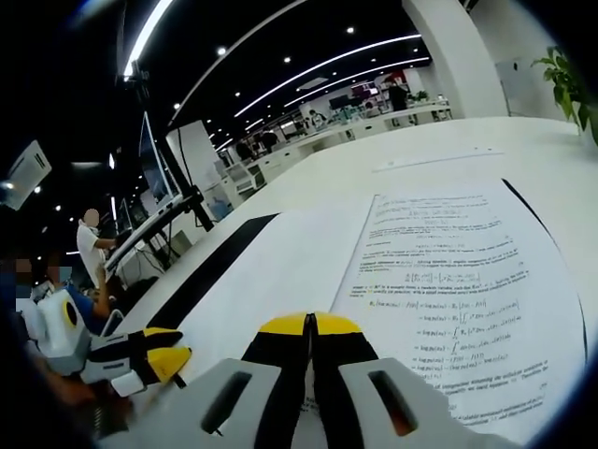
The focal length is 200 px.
Input: Judging from the image, how far is the spot at pixel (241, 173) from the spot at pixel (240, 281)?
[A] 20.3 ft
[B] 10.4 ft
Output: [B]
Input: How far is the spot at pixel (266, 306) from me, looking through this camera?
[A] 0.5 ft
[B] 1.1 ft
Output: [A]
Input: Is the spot at pixel (241, 173) located more distant from the camera compared to the spot at pixel (203, 184)?
[A] No
[B] Yes
Output: [A]
